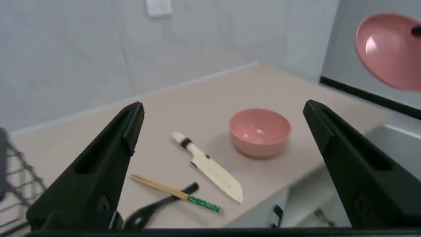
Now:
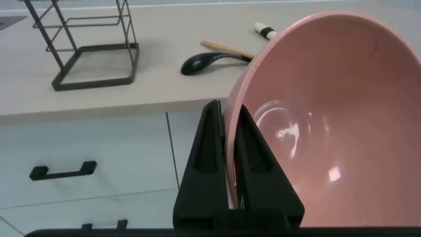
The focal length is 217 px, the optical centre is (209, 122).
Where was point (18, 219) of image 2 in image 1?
out of view
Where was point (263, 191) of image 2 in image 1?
on the gripper
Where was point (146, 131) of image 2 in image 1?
out of view
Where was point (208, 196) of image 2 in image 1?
on the gripper
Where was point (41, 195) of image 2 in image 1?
out of view
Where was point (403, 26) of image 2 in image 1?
[281, 96]
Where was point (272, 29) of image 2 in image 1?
[190, 141]
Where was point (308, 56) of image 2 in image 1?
out of view
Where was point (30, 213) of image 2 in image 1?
out of view
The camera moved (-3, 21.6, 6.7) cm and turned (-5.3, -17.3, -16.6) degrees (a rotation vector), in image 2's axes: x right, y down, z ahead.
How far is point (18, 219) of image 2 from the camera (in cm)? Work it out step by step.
Match in image 1: out of view, so can't triangulate
Depth by eye ≈ 47.0 cm
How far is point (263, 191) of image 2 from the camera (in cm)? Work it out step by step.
Match in image 1: it moves with the camera, so can't triangulate
Depth by eye ≈ 6.8 cm
